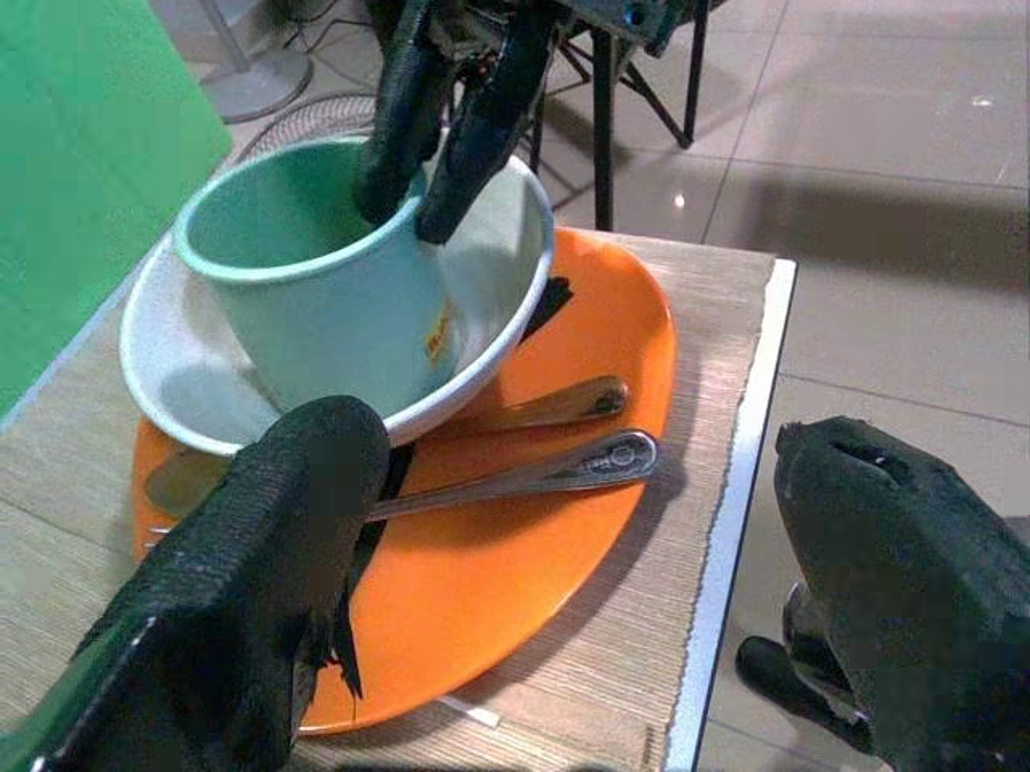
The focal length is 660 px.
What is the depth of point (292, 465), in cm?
7.4
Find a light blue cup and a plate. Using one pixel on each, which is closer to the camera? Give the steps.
Light blue cup: at (333, 301), depth ≈ 19.7 cm
Plate: at (462, 579), depth ≈ 22.7 cm
Depths: 19.7 < 22.7
Closer to the camera: light blue cup
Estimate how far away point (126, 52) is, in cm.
34.2
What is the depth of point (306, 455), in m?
0.077
